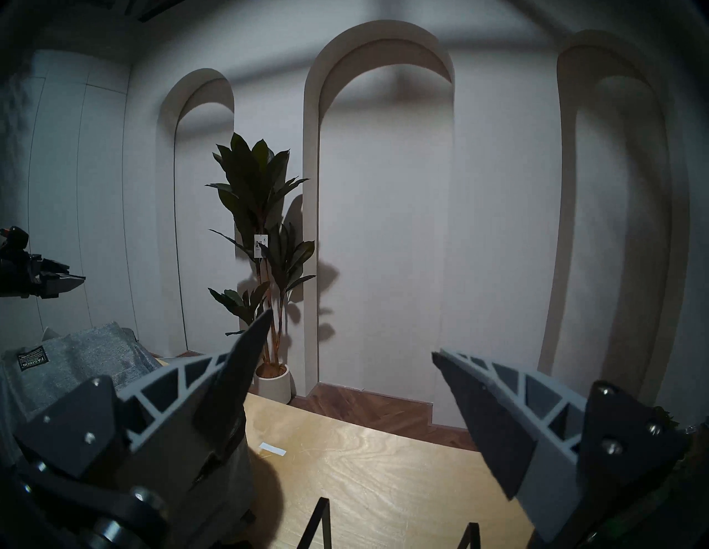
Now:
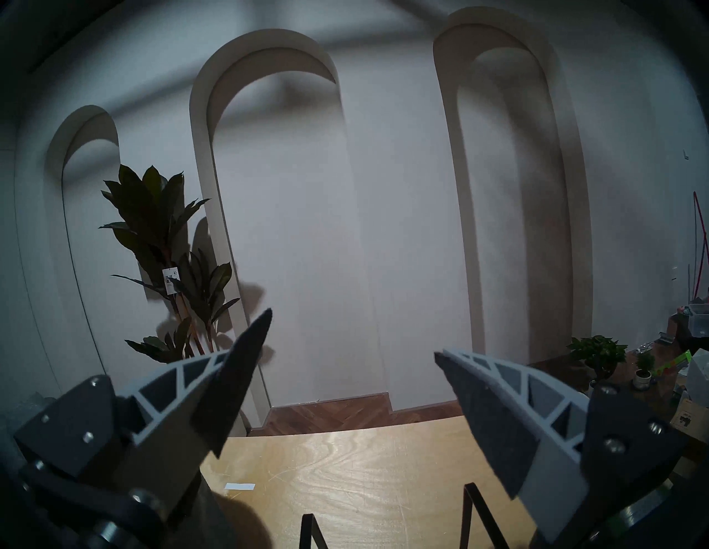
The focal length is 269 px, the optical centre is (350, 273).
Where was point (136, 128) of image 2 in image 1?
[253, 99]
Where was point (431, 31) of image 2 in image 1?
[556, 46]
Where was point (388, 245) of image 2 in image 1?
[471, 257]
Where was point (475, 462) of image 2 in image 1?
[491, 503]
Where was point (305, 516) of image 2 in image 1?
[322, 499]
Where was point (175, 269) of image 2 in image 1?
[266, 236]
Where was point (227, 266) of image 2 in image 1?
[311, 244]
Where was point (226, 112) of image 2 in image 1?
[339, 97]
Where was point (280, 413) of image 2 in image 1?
[325, 389]
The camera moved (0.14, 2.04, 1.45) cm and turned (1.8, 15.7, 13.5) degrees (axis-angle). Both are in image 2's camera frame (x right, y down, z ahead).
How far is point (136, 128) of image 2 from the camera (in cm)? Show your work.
Same point in image 1: (253, 99)
Lens distortion: too large to triangulate
Depth ≈ 127.2 cm
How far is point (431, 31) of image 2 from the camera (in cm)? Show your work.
Same point in image 1: (556, 46)
Lens distortion: too large to triangulate
Depth ≈ 118.9 cm
